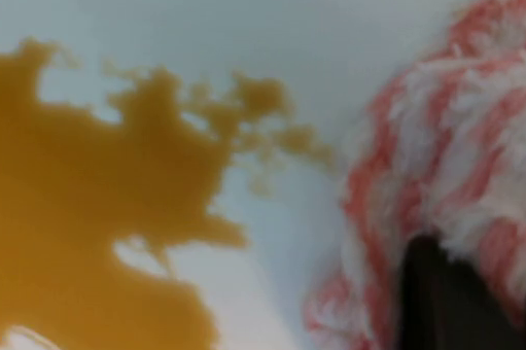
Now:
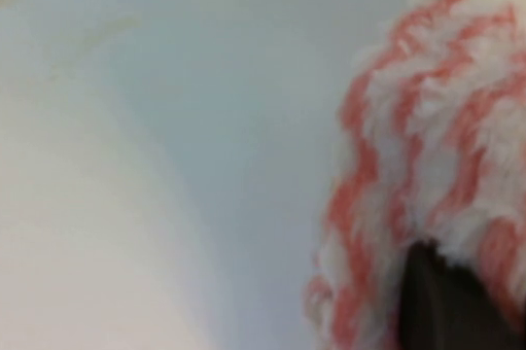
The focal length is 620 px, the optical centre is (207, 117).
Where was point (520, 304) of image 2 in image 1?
on the gripper
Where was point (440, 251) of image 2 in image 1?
on the gripper
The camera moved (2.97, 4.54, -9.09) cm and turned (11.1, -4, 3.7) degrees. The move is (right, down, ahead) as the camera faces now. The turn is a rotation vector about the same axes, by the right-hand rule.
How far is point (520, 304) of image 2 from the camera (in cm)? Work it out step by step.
Same point in image 1: it moves with the camera, so can't triangulate
Estimated depth ≈ 9.6 cm
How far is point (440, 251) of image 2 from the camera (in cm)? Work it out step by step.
Same point in image 1: it moves with the camera, so can't triangulate
Estimated depth ≈ 10.9 cm
